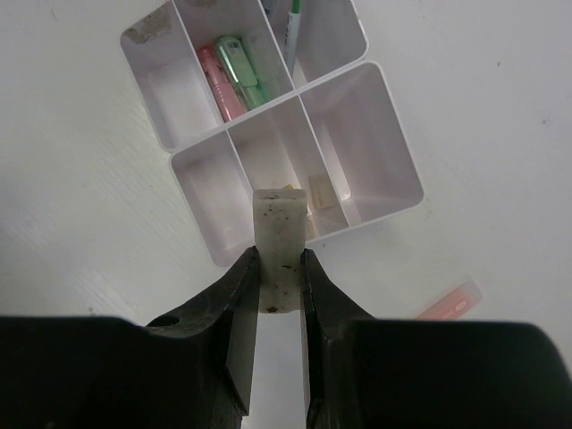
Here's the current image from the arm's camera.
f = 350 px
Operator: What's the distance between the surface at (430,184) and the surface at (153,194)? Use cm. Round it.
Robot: around 27 cm
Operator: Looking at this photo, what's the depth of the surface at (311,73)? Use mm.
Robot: around 319 mm
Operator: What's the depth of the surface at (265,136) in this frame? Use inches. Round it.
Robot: around 13 in
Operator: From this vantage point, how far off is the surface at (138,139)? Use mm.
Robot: around 319 mm
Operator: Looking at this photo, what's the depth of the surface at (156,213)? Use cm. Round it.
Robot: around 32 cm
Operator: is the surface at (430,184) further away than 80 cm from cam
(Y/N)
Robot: N
